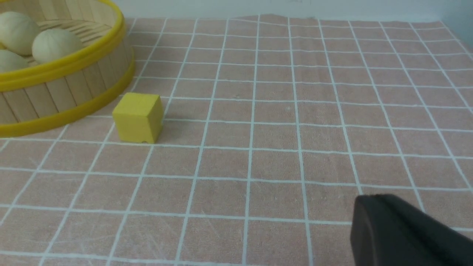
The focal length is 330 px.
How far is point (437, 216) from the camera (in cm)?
26.5
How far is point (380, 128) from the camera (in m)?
0.350
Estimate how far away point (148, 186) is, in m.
0.297
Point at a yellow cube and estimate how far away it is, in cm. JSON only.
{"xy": [138, 112], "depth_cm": 31.7}
